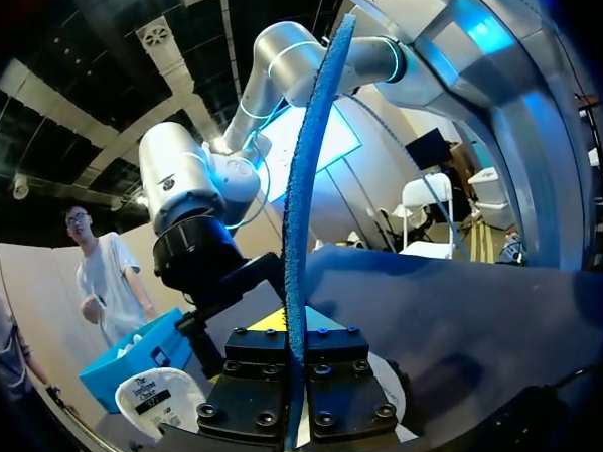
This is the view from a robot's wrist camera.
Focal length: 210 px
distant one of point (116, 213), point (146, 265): point (116, 213)
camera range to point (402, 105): 45 cm
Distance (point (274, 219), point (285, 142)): 86 cm
